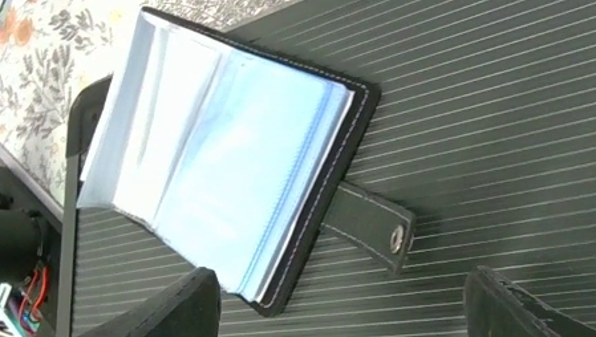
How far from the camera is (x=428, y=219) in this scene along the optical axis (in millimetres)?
207

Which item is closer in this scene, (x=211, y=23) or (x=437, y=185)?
(x=437, y=185)

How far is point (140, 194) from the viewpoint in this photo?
28.8cm

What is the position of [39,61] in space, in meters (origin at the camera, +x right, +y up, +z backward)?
(-0.243, 0.100, -0.570)

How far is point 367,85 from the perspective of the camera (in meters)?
0.231

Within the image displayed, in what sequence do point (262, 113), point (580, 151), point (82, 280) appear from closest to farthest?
point (580, 151), point (262, 113), point (82, 280)

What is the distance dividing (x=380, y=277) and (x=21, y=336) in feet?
1.401

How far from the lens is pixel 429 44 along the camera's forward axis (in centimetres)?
22.3

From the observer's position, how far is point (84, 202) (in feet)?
0.943

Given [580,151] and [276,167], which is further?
[276,167]

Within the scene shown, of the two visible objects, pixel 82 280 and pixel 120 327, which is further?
pixel 82 280

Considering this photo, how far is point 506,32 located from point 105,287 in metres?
0.229

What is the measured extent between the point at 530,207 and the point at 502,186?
0.012 m

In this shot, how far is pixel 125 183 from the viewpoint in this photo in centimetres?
29.1

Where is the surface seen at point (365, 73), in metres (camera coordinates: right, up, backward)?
(0.028, 0.039, -0.237)

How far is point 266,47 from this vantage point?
0.272 metres

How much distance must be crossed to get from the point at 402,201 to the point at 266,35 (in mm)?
109

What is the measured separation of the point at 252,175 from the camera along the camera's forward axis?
0.248 metres

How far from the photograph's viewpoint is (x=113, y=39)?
20.04 inches

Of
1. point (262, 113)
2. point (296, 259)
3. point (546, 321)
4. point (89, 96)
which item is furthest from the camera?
point (89, 96)

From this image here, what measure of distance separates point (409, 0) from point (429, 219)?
0.089 m

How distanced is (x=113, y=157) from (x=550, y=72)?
20.3 cm

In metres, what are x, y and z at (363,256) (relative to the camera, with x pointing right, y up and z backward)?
(0.025, -0.034, -0.219)
